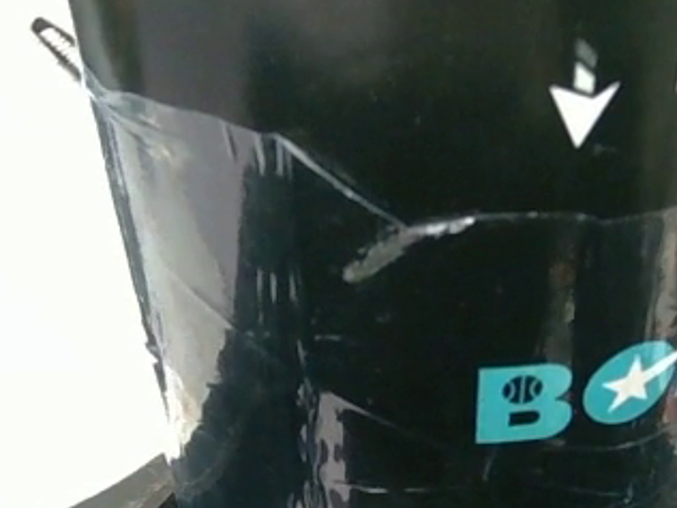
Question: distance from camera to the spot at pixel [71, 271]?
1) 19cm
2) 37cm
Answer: 2

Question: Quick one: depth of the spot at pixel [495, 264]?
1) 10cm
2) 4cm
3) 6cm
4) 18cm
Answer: 3

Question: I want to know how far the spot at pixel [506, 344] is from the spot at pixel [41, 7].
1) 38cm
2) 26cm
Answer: 1

